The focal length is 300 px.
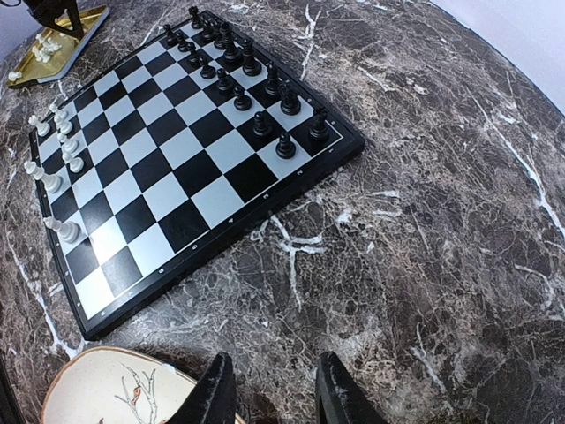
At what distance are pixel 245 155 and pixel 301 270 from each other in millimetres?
100

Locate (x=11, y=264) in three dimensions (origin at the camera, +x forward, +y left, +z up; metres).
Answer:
(0.247, 0.294, -0.058)

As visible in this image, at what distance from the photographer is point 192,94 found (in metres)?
0.270

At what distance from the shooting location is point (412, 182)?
0.235 meters

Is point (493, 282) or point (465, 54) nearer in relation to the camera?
point (493, 282)

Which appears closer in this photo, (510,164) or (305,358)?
(305,358)

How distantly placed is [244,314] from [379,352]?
102 millimetres

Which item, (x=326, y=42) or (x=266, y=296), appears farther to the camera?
(x=326, y=42)

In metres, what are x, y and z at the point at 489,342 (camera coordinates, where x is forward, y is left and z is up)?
(0.182, -0.169, -0.102)

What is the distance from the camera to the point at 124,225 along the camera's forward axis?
229mm

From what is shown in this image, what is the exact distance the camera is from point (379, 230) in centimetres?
22.5

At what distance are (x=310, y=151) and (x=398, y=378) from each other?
0.610ft

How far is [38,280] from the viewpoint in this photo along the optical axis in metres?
0.237

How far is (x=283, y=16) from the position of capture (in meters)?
0.329

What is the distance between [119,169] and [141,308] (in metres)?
0.125

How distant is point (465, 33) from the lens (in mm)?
299

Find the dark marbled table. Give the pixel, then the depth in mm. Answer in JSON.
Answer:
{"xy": [441, 222], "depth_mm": 221}

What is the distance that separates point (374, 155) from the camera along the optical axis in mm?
247
